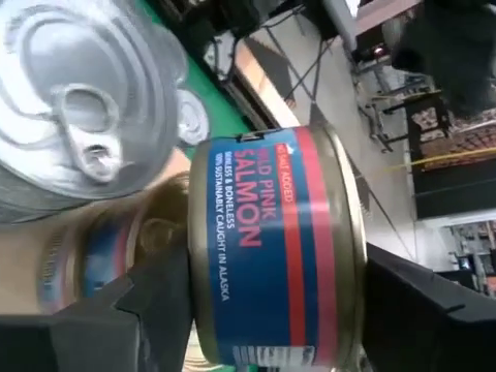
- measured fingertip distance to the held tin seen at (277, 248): 0.026 m
